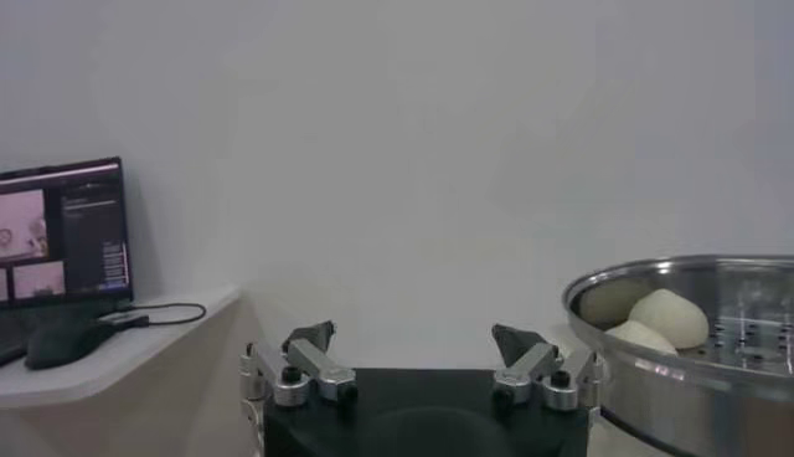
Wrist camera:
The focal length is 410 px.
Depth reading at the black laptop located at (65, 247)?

717 millimeters

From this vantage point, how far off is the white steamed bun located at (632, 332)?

372 millimeters

